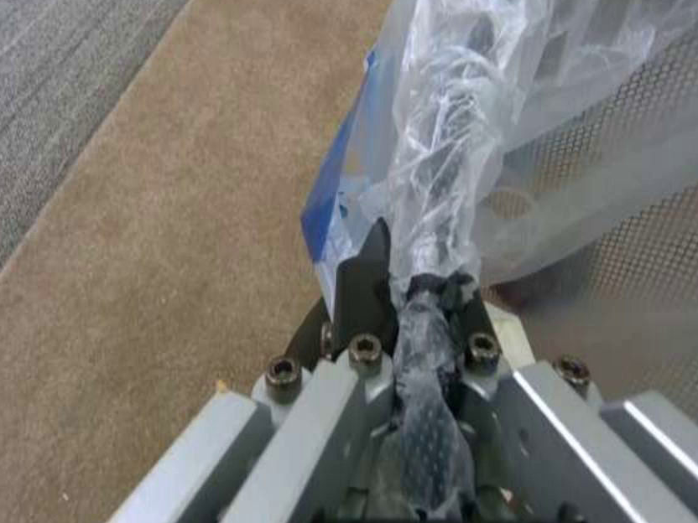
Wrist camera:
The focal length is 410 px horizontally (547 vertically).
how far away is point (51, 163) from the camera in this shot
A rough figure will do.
About 0.49 m
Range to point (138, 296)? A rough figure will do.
About 0.42 m
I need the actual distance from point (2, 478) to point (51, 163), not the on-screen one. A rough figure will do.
About 0.28 m
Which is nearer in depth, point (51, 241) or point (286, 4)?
Point (51, 241)
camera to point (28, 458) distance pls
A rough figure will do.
About 0.34 m
